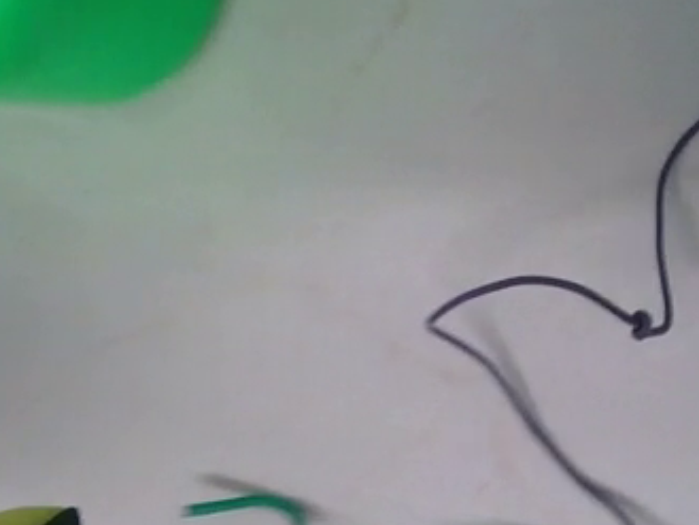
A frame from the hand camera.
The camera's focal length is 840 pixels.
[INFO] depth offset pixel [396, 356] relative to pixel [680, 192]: 2.9 cm
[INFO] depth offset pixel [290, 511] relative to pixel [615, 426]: 3.7 cm
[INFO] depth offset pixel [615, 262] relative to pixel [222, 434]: -4.6 cm
